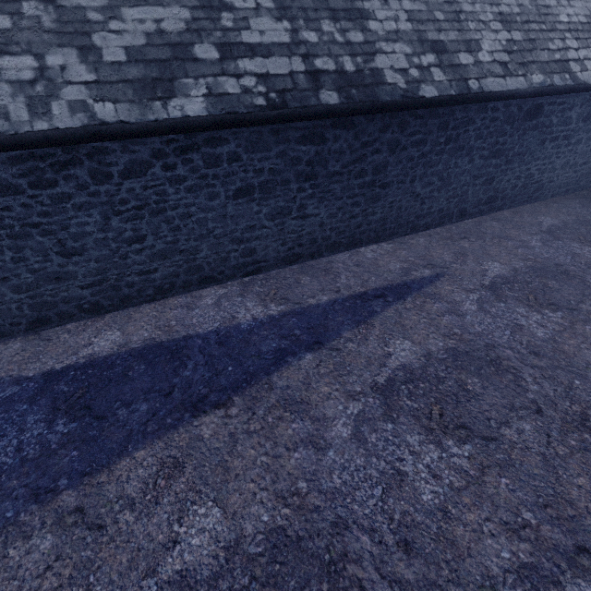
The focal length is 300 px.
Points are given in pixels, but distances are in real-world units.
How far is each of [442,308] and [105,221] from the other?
5680 millimetres

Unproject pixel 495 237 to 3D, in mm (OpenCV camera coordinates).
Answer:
(4828, -1394, 7137)

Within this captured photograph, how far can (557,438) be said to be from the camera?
3.37 m

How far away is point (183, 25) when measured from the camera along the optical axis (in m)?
4.36

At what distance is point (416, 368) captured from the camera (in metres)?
4.18

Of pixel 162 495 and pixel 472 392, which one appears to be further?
pixel 472 392

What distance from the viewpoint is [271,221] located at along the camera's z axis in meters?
5.64

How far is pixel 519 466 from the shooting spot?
315cm

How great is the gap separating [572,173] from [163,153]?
11139 millimetres

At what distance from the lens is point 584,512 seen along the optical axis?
2820 millimetres

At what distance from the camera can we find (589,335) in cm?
458

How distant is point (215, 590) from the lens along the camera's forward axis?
2.47 m

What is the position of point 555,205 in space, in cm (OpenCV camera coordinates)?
(753, -261, 855)

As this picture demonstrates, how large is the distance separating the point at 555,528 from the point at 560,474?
1.92ft

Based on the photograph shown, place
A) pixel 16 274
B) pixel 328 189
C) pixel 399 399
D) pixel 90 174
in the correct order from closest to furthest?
pixel 399 399, pixel 90 174, pixel 16 274, pixel 328 189

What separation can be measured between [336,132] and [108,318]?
520 cm

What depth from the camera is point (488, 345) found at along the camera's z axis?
4477mm

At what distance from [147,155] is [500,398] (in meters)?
5.83

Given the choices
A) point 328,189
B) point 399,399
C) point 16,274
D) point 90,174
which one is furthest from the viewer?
point 328,189

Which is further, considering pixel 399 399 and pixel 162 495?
pixel 399 399

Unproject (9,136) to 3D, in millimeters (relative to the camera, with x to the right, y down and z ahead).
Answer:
(-3328, -1855, 3441)

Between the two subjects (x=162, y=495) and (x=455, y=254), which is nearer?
(x=162, y=495)

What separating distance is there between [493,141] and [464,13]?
2617 millimetres
